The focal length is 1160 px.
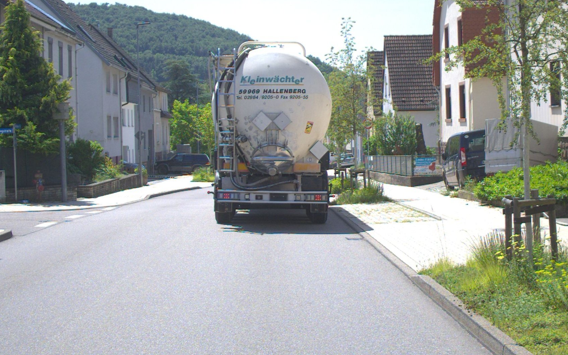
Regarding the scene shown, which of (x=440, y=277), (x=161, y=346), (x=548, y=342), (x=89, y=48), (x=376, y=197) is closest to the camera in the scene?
(x=548, y=342)

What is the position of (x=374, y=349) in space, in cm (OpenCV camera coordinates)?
(73, 138, 937)

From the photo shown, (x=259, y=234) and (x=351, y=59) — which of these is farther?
(x=351, y=59)

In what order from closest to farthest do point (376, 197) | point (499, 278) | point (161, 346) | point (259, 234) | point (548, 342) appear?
point (548, 342), point (161, 346), point (499, 278), point (259, 234), point (376, 197)

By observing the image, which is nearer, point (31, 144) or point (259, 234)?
point (259, 234)

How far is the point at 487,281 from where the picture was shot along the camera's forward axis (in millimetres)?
11626

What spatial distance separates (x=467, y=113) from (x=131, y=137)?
29612 millimetres

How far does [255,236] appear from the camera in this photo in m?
21.9

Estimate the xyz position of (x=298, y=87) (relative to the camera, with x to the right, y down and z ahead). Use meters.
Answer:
(0.29, -1.79, 23.25)

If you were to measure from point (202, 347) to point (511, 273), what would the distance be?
3651 millimetres

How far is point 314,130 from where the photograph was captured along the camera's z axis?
23391 mm

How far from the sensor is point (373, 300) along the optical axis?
12419 mm

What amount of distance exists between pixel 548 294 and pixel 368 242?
988 cm

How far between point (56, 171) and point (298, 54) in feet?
54.0

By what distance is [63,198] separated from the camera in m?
38.1

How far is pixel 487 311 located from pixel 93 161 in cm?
4391

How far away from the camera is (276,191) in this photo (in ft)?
76.1

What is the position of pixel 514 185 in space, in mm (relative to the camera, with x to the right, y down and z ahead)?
(5705, 189, 28496)

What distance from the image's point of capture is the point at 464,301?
1149 cm

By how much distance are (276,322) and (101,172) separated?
4042 centimetres

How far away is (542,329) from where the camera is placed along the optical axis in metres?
9.14

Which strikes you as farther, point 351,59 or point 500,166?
point 351,59

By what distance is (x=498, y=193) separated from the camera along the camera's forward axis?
2927 cm
